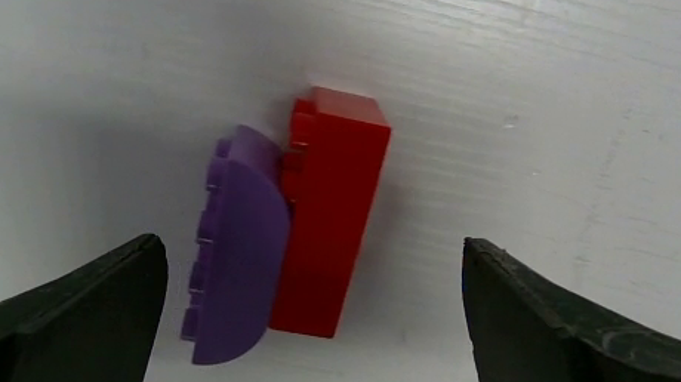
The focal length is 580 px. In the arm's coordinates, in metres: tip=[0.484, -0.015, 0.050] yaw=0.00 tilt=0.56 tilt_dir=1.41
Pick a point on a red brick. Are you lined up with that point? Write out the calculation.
Red brick: at (330, 212)
Spot straight below the gripper: (310, 243)
Error right in the picture ≈ 0.005 m
Error up in the picture ≈ 0.009 m
Picture right, in the arm's axes = (cos(yaw), sin(yaw)) = (cos(0.00), sin(0.00)) = (1.000, 0.000)
Picture up, in the arm's axes = (-sin(yaw), cos(yaw)) = (0.000, 1.000)
Move = error right * picture right + error up * picture up = 0.005 * (1.000, 0.000) + 0.009 * (0.000, 1.000) = (0.005, 0.009) m
Target = tip + move = (0.484, -0.015) + (0.005, 0.009) = (0.489, -0.006) m
Distance to move = sqrt(0.005^2 + 0.009^2) = 0.010 m
Lined up (within 0.02 m)? 0.010 < 0.02, so yes
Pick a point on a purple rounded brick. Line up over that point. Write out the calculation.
Purple rounded brick: at (236, 250)
Spot straight below the gripper: (310, 243)
Error right in the picture ≈ -0.020 m
Error up in the picture ≈ -0.001 m
Picture right, in the arm's axes = (cos(yaw), sin(yaw)) = (cos(0.00), sin(0.00)) = (1.000, 0.000)
Picture up, in the arm's axes = (-sin(yaw), cos(yaw)) = (0.000, 1.000)
Move = error right * picture right + error up * picture up = -0.020 * (1.000, 0.000) + (-0.001) * (0.000, 1.000) = (-0.020, -0.001) m
Target = tip + move = (0.484, -0.015) + (-0.020, -0.001) = (0.464, -0.016) m
Distance to move = sqrt((-0.020)^2 + (-0.001)^2) = 0.02002 m
Already lined up (within 0.02 m)? 0.02002 >= 0.02, so no
